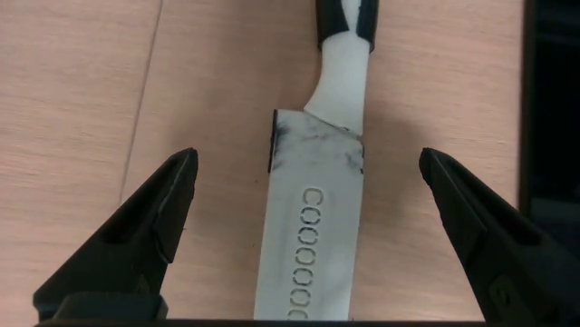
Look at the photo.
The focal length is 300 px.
Prompt: So how far away from us is the knife at pixel x=312, y=218 in this picture?
Response: 5.0 in or so.

Prompt: does the camera sit more than 13 in from the point at x=251, y=160
True or false?
Response: False.

Prompt: Estimate the distance from the camera to the point at x=14, y=126.
Response: The camera is 5.8 in from the point at x=14, y=126.

Prompt: Quick one: the point at x=103, y=202 nearer the lens than the point at x=480, y=276? True or false?
Response: False.

Prompt: How far apart, point to point, are the point at x=391, y=239 and the knife at pixel x=312, y=218?
Response: It's about 1.7 in.

Prompt: Let me know the depth of the point at x=513, y=118.
Response: Somewhere near 5.9 in.

Prompt: Let me know the depth of the point at x=391, y=239.
Response: Close to 5.5 in.

Prompt: So how far away from us is the point at x=369, y=126 in this picture?
Response: About 5.9 in.

